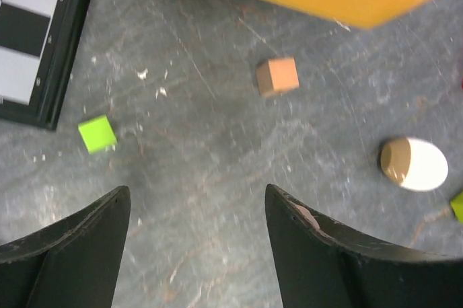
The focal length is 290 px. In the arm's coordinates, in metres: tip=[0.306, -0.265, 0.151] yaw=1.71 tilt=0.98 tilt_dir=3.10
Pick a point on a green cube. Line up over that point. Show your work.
Green cube: pixel (97, 134)
Where the gripper would land: (161, 186)
Error right in the picture ≈ -0.058 m
Error up in the picture ≈ 0.046 m
Picture right, in the arm's axes = (cos(yaw), sin(yaw)) = (cos(1.71), sin(1.71)) = (-0.139, 0.990)
Picture up, in the arm's axes = (-sin(yaw), cos(yaw)) = (-0.990, -0.139)
Move = error right × picture right + error up × picture up = -0.058 × (-0.139, 0.990) + 0.046 × (-0.990, -0.139) = (-0.037, -0.064) m
Target = tip + move = (0.306, -0.265) + (-0.037, -0.064) = (0.269, -0.329) m
Distance to move = √((-0.037)² + (-0.064)²) = 0.074 m
Already lined up (within 0.02 m)? 0.074 ≥ 0.02, so no
